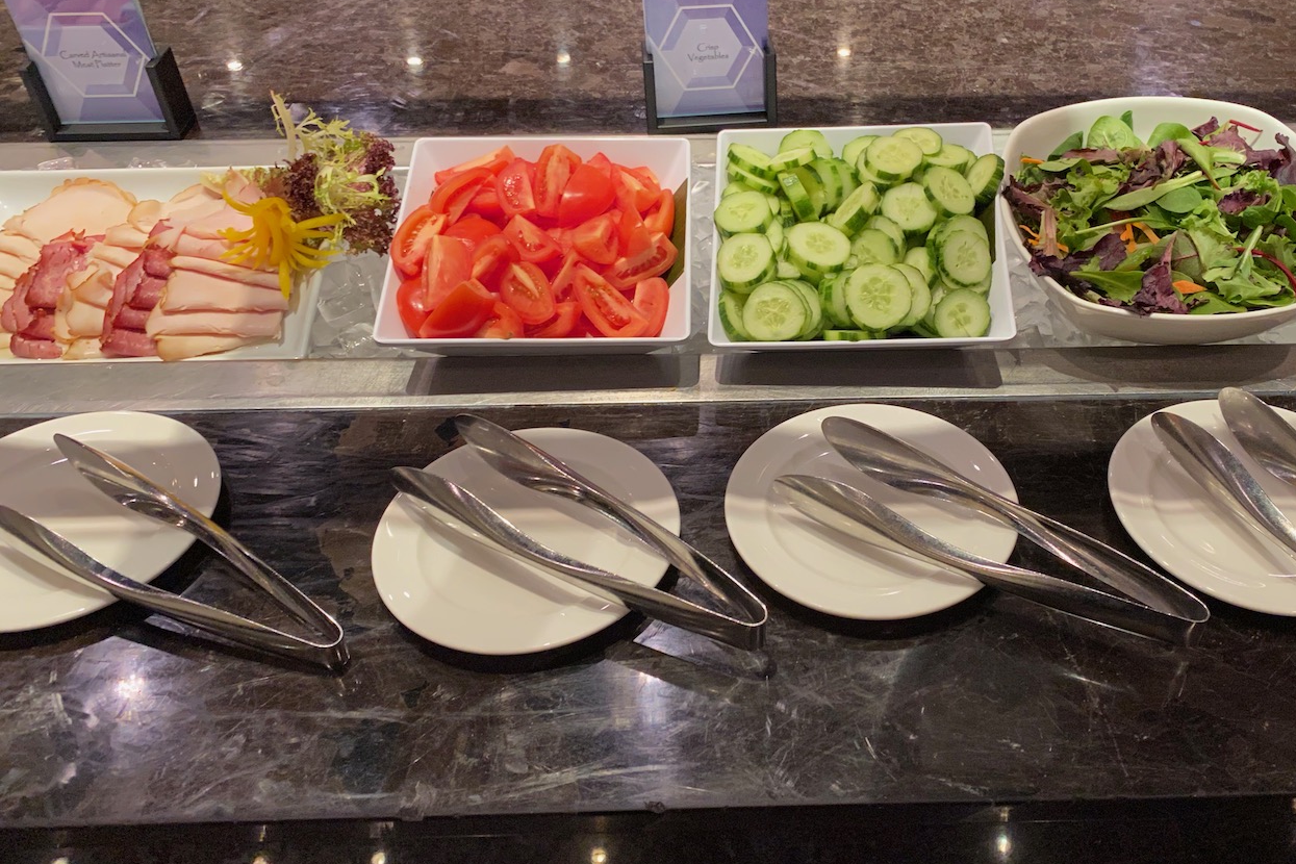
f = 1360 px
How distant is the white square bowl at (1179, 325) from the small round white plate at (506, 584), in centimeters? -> Best guess: 40.3 centimeters.
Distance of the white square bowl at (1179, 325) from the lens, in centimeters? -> About 77.6 centimeters.
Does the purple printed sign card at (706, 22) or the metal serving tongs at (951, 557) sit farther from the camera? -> The purple printed sign card is further away.
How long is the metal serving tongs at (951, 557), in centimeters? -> It comes to about 23.4 centimeters.
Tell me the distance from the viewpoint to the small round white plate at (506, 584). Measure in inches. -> Close to 28.3 inches.
